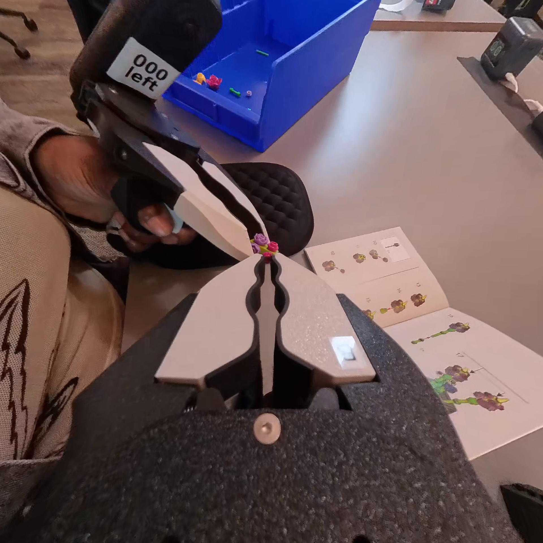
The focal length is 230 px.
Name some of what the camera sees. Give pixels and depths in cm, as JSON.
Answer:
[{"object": "grey table", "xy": [411, 147], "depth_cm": 32.7}, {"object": "blue bin", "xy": [282, 97], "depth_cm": 25.1}]

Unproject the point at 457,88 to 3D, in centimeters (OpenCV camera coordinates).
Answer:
(32.5, -32.0, 39.9)

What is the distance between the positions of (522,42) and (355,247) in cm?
48.3

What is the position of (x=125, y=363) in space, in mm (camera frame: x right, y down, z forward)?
(-43, 27, 67)

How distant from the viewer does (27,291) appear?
142mm

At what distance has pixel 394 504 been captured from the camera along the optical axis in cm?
4.0

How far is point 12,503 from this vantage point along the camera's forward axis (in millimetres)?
120

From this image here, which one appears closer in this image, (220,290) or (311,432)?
(311,432)

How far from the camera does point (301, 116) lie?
0.338m

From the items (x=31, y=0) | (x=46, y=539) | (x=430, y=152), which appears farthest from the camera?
(x=31, y=0)

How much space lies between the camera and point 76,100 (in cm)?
15.9

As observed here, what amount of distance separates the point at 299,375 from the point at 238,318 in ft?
0.094

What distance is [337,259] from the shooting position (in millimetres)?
238

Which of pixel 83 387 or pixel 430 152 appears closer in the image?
pixel 83 387

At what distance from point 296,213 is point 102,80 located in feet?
0.581

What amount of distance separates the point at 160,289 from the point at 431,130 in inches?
17.23

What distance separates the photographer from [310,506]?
4.0 cm

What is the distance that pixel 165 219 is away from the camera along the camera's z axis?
145mm
